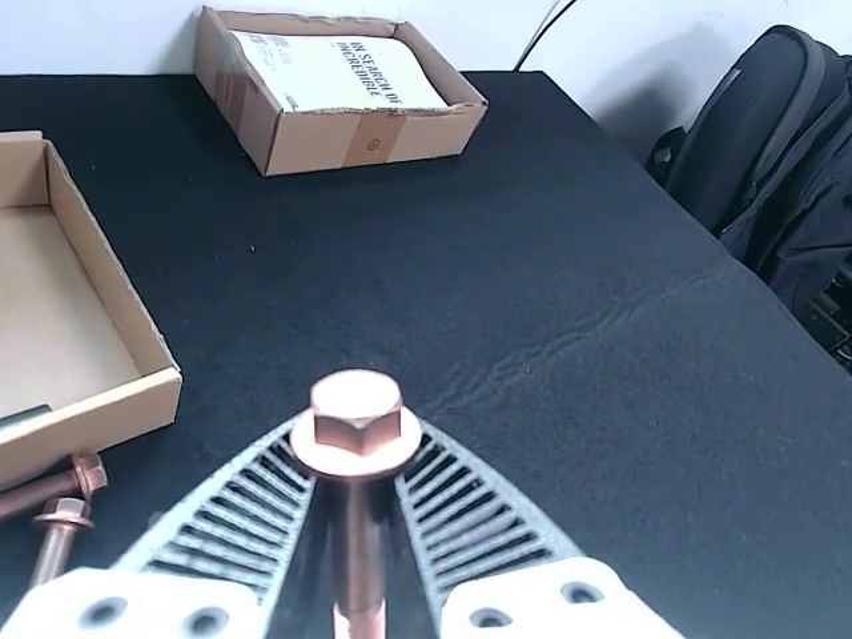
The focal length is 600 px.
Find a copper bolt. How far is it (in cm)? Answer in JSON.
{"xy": [63, 518], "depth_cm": 22.3}
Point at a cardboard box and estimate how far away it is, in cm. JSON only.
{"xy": [312, 140], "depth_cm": 40.6}
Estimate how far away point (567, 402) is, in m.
0.378
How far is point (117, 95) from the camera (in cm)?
39.8
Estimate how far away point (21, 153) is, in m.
0.295
